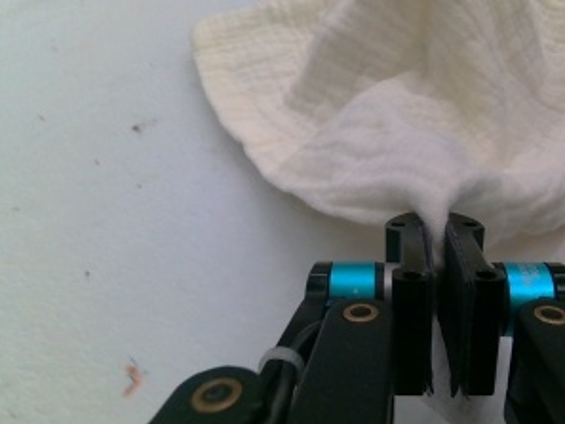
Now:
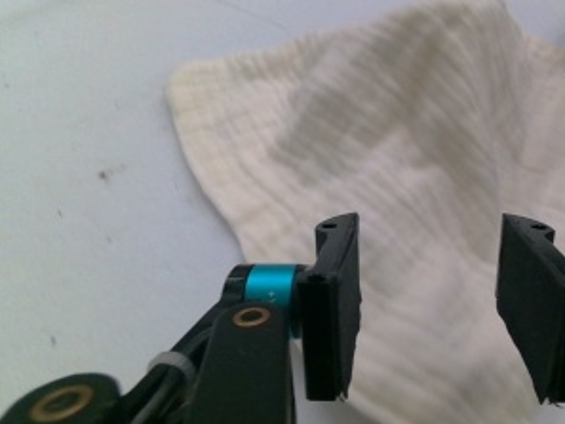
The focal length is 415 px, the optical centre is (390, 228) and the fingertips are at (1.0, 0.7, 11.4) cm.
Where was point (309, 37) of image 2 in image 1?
out of view
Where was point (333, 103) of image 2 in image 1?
[343, 45]
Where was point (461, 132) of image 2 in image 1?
[462, 63]
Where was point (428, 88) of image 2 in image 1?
[432, 21]
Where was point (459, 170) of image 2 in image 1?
[467, 104]
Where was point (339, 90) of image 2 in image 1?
[347, 31]
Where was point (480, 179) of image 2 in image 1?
[487, 109]
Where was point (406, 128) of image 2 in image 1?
[419, 65]
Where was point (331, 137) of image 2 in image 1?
[345, 80]
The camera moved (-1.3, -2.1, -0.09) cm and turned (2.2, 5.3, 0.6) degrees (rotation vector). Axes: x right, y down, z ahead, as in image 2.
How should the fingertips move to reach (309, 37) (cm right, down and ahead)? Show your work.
Same point in image 1: out of view, so can't triangulate
Depth by eye ~ 28.4 cm
Right of the camera = (x - centre x) * depth / focal length = (309 - 390) * 28.4 / 415 = -5.5 cm
Down from the camera = (y - centre y) * depth / focal length = (37 - 228) * 28.4 / 415 = -13.1 cm
Offset = (right, down, depth) - fingertips = (-5.5, -13.1, 28.4) - (1.0, 0.7, 11.4) = (-6.5, -13.8, 17.0) cm
Is that point where the fingertips would close? no
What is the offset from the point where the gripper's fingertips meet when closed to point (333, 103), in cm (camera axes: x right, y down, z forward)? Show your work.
Same point in image 1: (343, 45)
Lens distortion: small
Without the rotation = (343, 45) rotated by (-2.2, -5.3, -0.6) degrees = (303, 62)
Parallax in y = 62 - 103 = -41 px
Pixels from centre = 62 - 228 = -166 px
Depth = (focal length * move down - pixels from centre * move ahead) / parallax = (415 * (-2.1) - (-166) * (-0.09)) / (-41) = (-871.5 - 14.94) / (-41) = -886.44 / (-41) = 21.6 cm
Right of the camera = (x - centre x) * depth / focal length = (333 - 390) * 21.6 / 415 = -3.0 cm
Down from the camera = (y - centre y) * depth / focal length = (103 - 228) * 21.6 / 415 = -6.5 cm
Offset = (right, down, depth) - fingertips = (-3.0, -6.5, 21.6) - (1.0, 0.7, 11.4) = (-4.0, -7.2, 10.2) cm
Is that point where the fingertips would close? no
